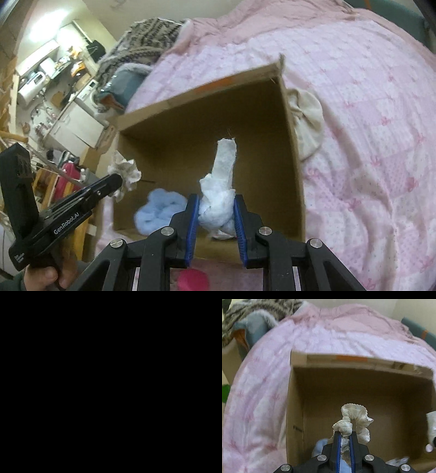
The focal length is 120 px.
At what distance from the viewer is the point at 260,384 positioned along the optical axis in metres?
0.309

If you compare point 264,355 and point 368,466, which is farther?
point 264,355

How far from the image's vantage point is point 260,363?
337 millimetres

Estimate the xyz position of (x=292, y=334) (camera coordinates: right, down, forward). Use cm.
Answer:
(-19.9, -28.0, 57.6)

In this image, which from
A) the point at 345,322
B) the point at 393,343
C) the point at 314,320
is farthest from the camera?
the point at 345,322

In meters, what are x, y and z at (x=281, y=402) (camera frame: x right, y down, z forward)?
(-0.124, 0.038, 0.292)

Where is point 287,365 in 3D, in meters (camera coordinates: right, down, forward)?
(-0.147, -0.077, 0.399)

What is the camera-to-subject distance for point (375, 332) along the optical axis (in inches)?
36.28

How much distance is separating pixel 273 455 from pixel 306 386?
16.1cm

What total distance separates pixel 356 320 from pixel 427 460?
1.271 m

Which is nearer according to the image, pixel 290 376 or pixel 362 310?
pixel 290 376

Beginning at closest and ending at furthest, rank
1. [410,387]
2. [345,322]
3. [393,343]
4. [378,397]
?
[410,387], [378,397], [393,343], [345,322]

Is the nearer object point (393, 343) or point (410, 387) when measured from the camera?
point (410, 387)

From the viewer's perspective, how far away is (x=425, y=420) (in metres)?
0.197

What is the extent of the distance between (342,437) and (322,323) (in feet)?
3.125

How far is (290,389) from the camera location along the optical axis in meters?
0.157

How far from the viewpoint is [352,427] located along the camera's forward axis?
0.386 ft

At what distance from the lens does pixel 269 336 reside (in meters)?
0.433

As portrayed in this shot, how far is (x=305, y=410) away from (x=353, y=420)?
152 millimetres

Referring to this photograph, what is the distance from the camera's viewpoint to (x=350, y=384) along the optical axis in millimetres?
225

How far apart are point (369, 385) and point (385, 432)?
11.4 centimetres

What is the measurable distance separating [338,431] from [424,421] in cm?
23.3

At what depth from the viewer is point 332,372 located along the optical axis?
18.3 centimetres
